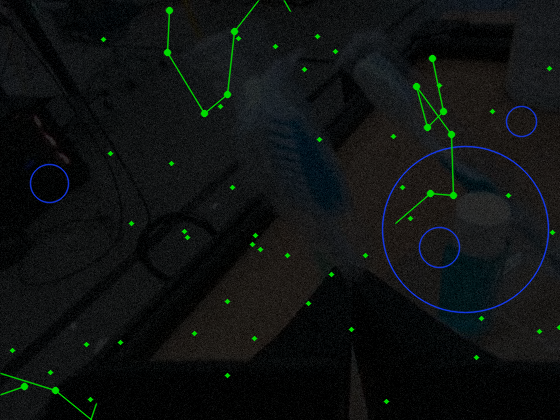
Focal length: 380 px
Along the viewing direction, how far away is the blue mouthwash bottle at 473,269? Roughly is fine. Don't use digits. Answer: one hundred sixty-five millimetres
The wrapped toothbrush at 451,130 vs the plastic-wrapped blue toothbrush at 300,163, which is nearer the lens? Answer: the plastic-wrapped blue toothbrush
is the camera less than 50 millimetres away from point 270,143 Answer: no
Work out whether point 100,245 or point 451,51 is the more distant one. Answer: point 100,245
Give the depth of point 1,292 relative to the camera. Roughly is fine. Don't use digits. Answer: one thousand six hundred ninety millimetres
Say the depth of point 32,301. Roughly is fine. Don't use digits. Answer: one thousand six hundred one millimetres
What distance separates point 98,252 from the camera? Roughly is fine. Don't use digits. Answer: one thousand seven hundred thirty-two millimetres
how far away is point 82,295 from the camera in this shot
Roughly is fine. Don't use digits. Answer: one thousand five hundred fifty-six millimetres
